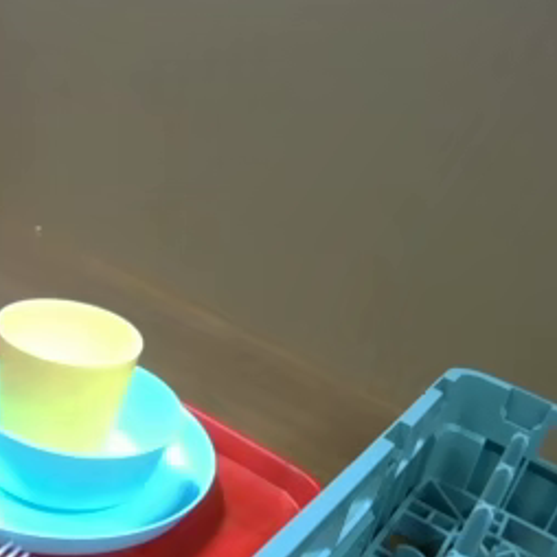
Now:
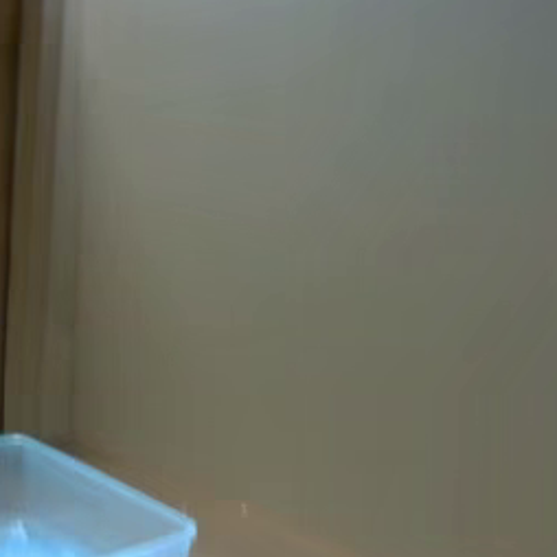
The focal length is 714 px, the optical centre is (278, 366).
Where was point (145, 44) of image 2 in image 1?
out of view
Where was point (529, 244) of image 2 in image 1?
out of view
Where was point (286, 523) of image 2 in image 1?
[83, 247]
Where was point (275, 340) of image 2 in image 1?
[90, 28]
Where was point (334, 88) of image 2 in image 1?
out of view
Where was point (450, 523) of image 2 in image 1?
[260, 256]
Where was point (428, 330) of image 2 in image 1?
[270, 34]
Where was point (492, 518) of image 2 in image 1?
[304, 254]
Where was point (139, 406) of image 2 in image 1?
out of view
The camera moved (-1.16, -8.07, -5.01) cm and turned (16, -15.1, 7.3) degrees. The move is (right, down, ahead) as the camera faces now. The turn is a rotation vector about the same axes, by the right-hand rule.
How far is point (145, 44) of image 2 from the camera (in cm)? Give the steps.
In image 1: out of view, so can't triangulate
Estimated depth ≈ 93.3 cm
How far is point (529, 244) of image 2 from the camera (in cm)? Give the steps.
In image 1: out of view, so can't triangulate
Estimated depth ≈ 63.1 cm
